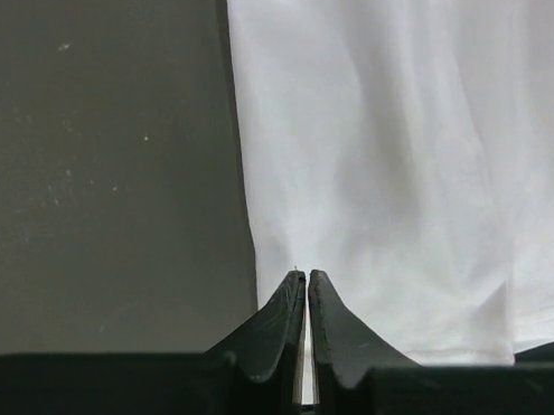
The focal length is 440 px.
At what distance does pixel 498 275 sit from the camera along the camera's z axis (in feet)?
0.558

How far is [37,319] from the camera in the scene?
0.602 feet

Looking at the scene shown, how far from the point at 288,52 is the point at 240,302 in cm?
10.1

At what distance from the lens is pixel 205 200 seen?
0.568ft

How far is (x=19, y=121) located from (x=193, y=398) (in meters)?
0.163

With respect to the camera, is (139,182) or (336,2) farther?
(139,182)

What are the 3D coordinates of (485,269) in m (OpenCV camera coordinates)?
(0.084, 0.025, 0.169)

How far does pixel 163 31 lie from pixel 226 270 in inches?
3.63

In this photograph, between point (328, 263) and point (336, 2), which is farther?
point (328, 263)

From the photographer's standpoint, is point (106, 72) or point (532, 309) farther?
point (532, 309)

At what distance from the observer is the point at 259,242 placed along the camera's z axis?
17.3cm

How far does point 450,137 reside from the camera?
15.8cm

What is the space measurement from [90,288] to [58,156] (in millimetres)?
54

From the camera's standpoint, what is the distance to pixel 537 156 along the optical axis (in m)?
0.166

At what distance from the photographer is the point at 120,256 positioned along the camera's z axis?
178 millimetres

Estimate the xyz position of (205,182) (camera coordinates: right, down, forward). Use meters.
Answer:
(-0.027, -0.009, 0.171)

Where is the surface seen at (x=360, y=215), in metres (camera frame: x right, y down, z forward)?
(0.033, 0.003, 0.169)

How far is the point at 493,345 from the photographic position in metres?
0.176

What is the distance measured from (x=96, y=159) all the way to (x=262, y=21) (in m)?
0.079

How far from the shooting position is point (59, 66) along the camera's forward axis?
0.158m

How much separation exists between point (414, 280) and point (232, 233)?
77 millimetres
